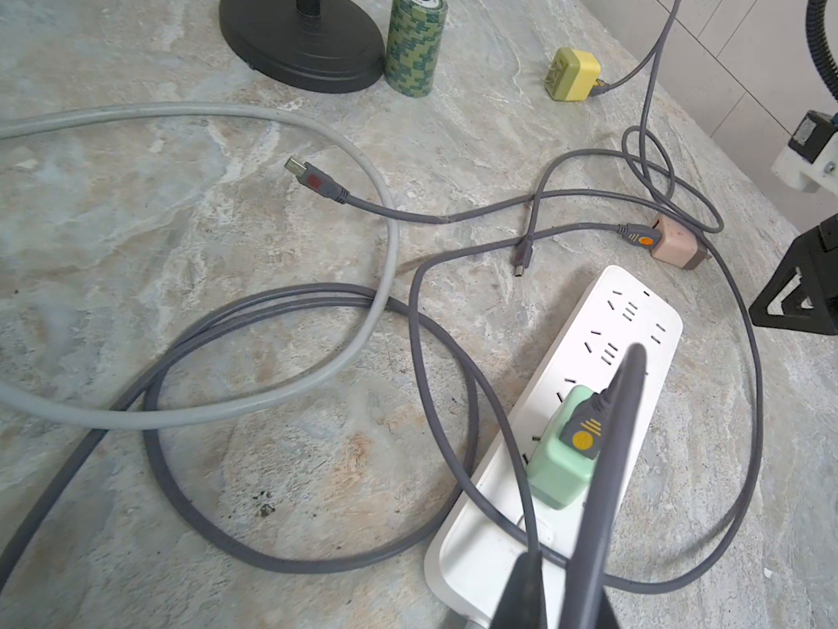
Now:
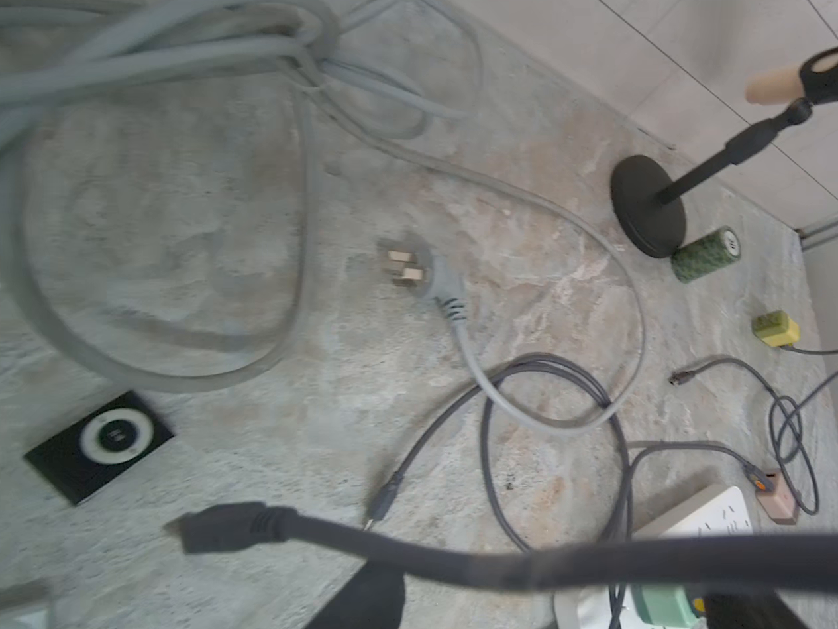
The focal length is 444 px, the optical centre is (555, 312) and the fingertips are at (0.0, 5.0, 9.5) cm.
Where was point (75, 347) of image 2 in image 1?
out of view
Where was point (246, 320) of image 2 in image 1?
out of view
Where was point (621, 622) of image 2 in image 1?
[538, 531]
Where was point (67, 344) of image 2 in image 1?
out of view
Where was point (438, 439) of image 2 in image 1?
[66, 553]
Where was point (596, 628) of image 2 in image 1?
[491, 569]
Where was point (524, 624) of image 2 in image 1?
out of view
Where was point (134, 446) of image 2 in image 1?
out of view
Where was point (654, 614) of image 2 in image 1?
[556, 494]
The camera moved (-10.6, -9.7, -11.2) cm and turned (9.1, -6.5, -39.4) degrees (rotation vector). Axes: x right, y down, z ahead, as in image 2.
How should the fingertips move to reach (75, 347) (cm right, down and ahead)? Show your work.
Same point in image 1: out of view, so can't triangulate
Estimated depth ≈ 19.2 cm
Right of the camera ≈ -20.8 cm
Down from the camera ≈ 1.3 cm
From the fingertips = (right, down, depth) - fingertips = (-20.8, 1.3, 19.2) - (0.0, 5.0, 9.5) = (-20.8, -3.7, 9.7) cm
Between the fingers? no
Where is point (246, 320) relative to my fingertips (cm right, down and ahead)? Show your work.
Same point in image 1: out of view, so can't triangulate
Estimated depth ≈ 24.4 cm
Right of the camera = (x - centre x) × depth / focal length = (246 - 555) × 24.4 / 444 = -17.0 cm
Down from the camera = (y - centre y) × depth / focal length = (320 - 312) × 24.4 / 444 = 0.4 cm
From the fingertips = (right, down, depth) - fingertips = (-17.0, 0.4, 24.4) - (0.0, 5.0, 9.5) = (-17.0, -4.6, 14.9) cm
Between the fingers? no
